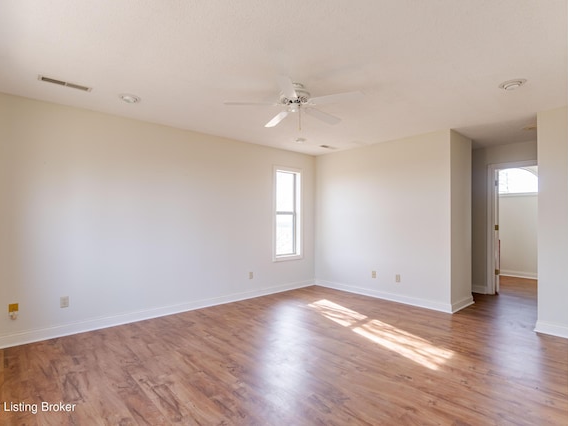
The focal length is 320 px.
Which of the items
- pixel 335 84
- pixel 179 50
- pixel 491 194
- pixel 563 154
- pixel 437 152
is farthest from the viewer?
pixel 491 194

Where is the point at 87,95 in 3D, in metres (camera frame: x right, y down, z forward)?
(-2.04, -1.22, 3.36)

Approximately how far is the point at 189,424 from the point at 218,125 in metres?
3.42

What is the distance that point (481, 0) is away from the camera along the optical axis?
6.26 ft

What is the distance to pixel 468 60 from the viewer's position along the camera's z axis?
2588 millimetres

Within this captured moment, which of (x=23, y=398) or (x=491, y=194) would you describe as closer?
(x=23, y=398)

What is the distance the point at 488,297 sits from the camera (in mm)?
5433

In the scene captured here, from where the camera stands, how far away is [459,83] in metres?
3.02

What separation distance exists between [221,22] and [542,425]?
3.34 meters

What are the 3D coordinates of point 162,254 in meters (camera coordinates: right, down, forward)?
(-1.64, 0.56, 4.37)

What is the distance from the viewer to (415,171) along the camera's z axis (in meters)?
4.95

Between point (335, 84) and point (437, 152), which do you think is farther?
point (437, 152)

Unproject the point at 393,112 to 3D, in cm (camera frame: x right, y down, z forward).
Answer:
(129, -118, 382)

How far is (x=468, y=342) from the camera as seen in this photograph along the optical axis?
11.3 feet

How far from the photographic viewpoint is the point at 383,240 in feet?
17.4

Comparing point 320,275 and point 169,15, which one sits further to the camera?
point 320,275

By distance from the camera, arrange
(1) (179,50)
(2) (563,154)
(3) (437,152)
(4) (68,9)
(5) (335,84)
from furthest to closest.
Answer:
1. (3) (437,152)
2. (2) (563,154)
3. (5) (335,84)
4. (1) (179,50)
5. (4) (68,9)

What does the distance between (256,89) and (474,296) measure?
499 cm

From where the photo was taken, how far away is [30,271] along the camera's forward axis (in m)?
3.42

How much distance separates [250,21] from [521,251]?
309 inches

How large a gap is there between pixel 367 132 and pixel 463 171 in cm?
162

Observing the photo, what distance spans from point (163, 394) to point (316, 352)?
1.43m

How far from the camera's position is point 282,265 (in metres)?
5.84
